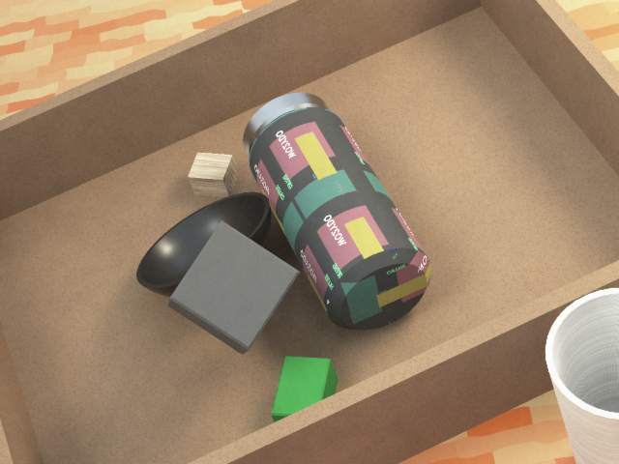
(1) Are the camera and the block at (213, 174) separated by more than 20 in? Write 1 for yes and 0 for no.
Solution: 1
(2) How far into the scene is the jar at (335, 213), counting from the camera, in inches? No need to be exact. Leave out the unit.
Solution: 28
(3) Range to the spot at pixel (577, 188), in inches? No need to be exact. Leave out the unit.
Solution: 30
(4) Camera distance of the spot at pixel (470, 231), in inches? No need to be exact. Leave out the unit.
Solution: 30
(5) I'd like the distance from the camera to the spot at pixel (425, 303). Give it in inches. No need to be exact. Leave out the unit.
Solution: 29
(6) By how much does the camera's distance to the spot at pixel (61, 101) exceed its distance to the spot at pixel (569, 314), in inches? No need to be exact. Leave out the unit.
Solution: 8
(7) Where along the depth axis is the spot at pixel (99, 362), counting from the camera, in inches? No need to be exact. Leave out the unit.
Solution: 30
